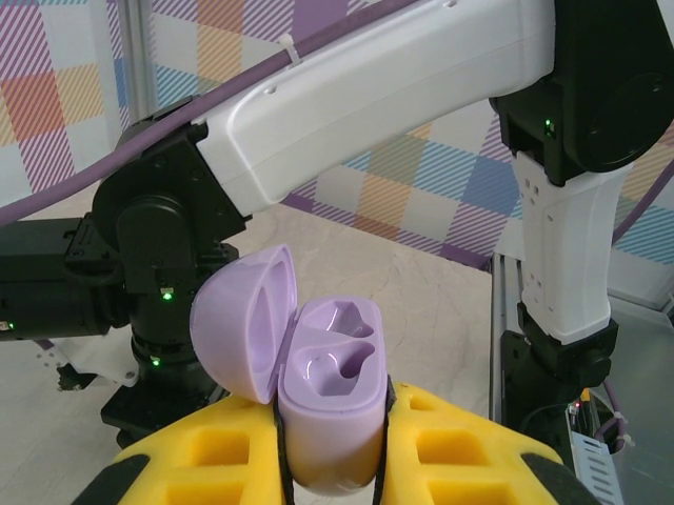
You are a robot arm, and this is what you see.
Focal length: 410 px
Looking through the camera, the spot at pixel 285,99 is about 7.6in away.
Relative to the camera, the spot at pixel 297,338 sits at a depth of 3.4in.
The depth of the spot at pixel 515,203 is 27.5in.
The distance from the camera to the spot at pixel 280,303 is 3.7in.
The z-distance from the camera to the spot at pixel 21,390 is 15.3in.
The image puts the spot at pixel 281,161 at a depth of 8.2in.
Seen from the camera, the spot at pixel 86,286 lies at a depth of 9.0in.
